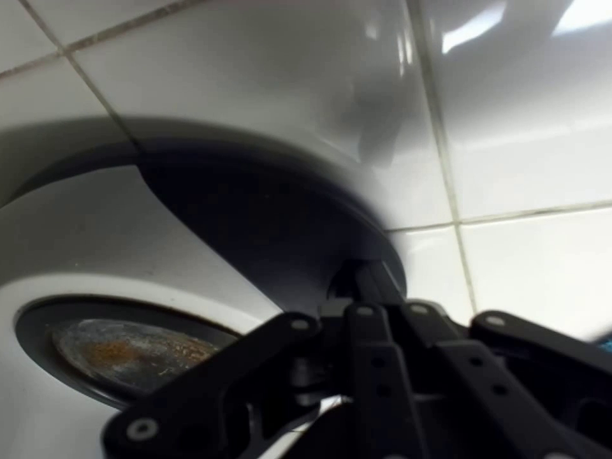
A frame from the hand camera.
Please tell me the depth of pixel (425,164) as seen from the camera. 17.0 cm
What's the depth to pixel (475,394)? 8.9 cm
Please tell me the depth of pixel (433,156) as seen from the camera. 16.7 cm
Is pixel (305,68) more than 9 cm from where the picture was taken? Yes or no? Yes
